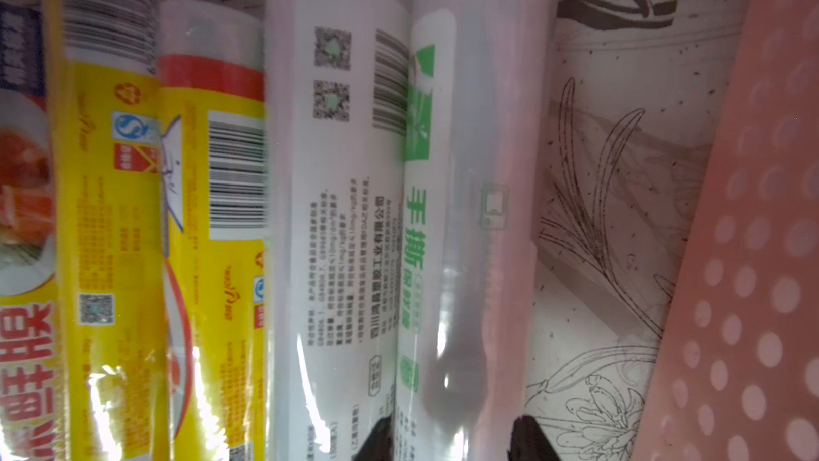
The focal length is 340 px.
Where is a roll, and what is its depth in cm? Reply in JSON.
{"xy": [337, 29], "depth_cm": 9.8}
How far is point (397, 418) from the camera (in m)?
0.12
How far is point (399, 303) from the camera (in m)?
0.12
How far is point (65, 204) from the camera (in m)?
0.12
